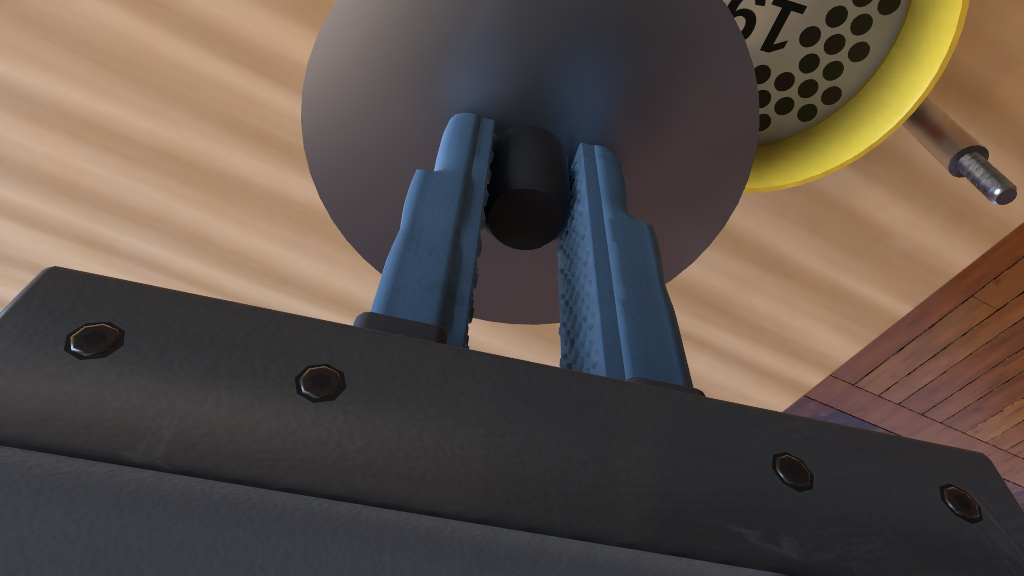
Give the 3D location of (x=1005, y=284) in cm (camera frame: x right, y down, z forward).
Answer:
(119.5, -0.8, 149.0)

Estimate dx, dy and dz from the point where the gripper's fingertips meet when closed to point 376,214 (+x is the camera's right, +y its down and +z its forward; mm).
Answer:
(-40, 10, 13)

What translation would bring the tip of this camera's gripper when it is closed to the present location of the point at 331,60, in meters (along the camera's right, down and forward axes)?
(-0.044, -0.021, -0.013)

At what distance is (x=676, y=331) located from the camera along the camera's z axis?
100mm

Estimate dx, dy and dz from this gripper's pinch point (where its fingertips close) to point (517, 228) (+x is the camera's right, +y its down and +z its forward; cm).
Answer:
(-0.3, 1.7, -1.6)

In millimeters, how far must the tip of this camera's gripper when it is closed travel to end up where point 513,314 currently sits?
51

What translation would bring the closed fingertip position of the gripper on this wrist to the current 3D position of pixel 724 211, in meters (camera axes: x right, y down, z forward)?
(0.051, 0.010, 0.009)

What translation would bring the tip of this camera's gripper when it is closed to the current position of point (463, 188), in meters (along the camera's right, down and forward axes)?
(-0.013, 0.011, -0.035)

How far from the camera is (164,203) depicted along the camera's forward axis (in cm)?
42.6

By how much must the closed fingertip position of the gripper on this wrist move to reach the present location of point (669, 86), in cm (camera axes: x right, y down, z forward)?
(3.2, -1.6, -1.2)

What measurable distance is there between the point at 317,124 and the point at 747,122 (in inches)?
3.99

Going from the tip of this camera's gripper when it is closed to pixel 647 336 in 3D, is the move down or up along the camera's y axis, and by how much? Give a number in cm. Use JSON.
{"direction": "down", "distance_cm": 3.7}

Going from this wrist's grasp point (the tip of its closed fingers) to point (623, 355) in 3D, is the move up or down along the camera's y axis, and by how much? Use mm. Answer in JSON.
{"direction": "down", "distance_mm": 40}

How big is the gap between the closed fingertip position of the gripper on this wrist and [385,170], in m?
0.036

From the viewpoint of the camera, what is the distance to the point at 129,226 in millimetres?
440

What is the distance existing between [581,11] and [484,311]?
0.089 meters

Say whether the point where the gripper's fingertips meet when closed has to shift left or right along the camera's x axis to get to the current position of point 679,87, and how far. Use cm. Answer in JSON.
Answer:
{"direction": "right", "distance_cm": 3.4}

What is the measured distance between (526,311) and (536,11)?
85 mm

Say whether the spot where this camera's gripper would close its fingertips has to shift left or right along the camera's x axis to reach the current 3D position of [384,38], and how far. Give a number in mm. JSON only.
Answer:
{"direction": "left", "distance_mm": 31}

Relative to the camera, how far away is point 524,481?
57mm
